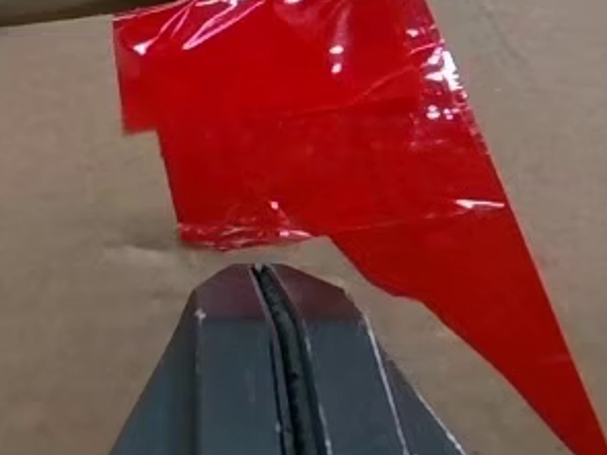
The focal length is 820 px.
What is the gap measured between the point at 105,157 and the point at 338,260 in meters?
0.036

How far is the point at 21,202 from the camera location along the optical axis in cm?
11.0

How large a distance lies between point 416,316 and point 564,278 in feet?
0.071

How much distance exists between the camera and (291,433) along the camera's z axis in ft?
0.210

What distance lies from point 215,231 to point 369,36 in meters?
0.044

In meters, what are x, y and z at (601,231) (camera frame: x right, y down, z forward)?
(0.041, 0.001, 0.118)

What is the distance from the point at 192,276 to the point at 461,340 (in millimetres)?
35

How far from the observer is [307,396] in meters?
0.067

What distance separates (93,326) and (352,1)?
0.070 meters

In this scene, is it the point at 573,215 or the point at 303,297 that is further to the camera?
the point at 573,215

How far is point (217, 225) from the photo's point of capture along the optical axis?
11.1cm

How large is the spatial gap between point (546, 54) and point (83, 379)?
0.291ft

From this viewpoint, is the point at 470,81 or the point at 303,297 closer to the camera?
the point at 303,297

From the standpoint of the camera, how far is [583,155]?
0.125 metres

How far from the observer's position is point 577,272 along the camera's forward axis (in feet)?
0.374

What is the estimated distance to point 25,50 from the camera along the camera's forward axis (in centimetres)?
12.5

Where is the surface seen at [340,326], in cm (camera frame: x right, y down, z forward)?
(0.3, 0.9, 7.6)

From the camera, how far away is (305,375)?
6.9 cm

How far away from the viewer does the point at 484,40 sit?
135mm

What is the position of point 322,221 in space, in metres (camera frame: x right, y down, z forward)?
(0.002, -0.001, 0.113)
